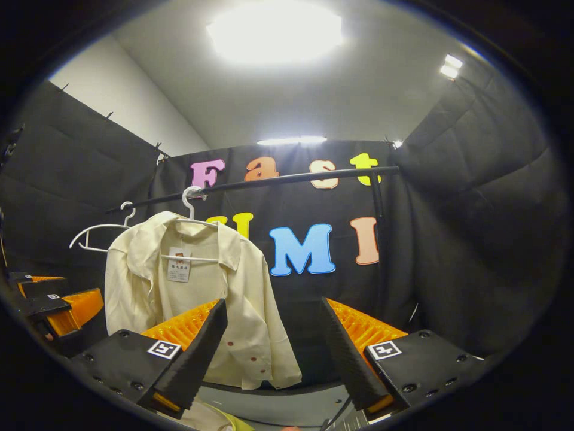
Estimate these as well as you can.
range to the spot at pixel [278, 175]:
1.153 meters
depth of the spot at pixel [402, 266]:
0.887 meters
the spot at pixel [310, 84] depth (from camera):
1.613 meters
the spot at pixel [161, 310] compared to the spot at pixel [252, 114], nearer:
the spot at pixel [161, 310]
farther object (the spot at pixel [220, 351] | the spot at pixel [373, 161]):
the spot at pixel [373, 161]
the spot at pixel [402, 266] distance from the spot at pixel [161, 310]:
1.097 meters
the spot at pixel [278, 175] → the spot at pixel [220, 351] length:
1.061 meters
